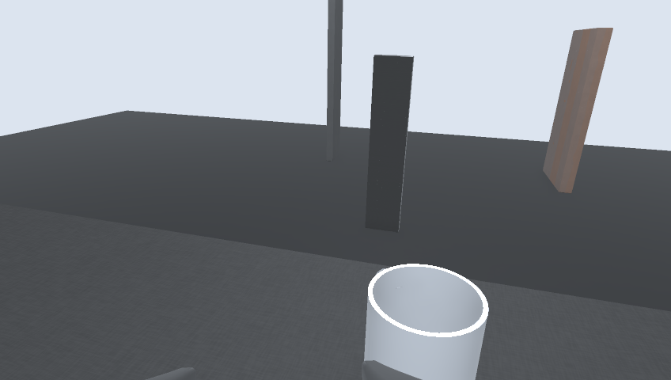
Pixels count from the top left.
[INFO] the spot at pixel (539, 277) distance to camera: 1.78 m
[INFO] distance the spot at pixel (522, 216) to the mug located at (428, 311): 2.40 m
[INFO] the spot at pixel (540, 340) distance from the spot at pixel (350, 336): 0.18 m
[INFO] depth at the mug located at (428, 311): 0.29 m
